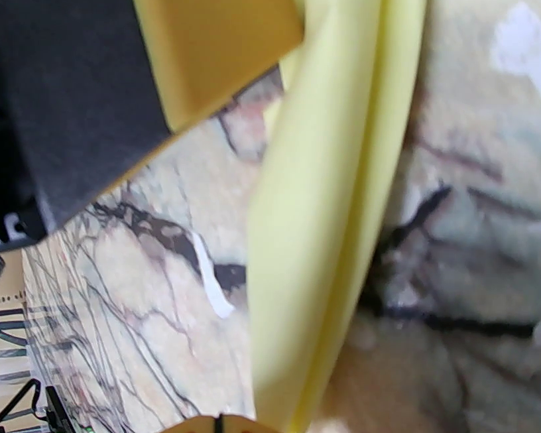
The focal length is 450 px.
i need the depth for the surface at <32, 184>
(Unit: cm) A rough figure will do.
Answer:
8
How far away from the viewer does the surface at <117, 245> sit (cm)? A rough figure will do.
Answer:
21
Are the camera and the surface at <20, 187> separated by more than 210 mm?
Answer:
nope
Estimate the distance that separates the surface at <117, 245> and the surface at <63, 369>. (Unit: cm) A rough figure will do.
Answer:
24
